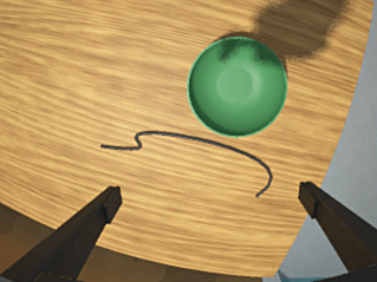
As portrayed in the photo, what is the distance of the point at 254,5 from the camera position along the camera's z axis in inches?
14.35

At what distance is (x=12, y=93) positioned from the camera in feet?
1.458

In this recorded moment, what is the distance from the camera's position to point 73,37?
0.400 m

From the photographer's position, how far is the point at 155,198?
49.4 cm

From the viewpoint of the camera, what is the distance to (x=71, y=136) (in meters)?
0.463

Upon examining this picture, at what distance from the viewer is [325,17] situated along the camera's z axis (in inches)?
14.15

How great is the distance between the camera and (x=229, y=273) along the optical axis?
55.7 cm

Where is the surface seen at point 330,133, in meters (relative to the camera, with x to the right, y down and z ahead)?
(0.269, -0.007, 0.430)

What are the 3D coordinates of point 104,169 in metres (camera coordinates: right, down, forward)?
(-0.165, 0.059, 0.480)

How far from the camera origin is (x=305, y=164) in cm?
45.3

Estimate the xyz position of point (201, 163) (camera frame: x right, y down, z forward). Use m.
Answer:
(0.023, 0.041, 0.462)

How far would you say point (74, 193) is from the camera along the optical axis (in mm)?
506
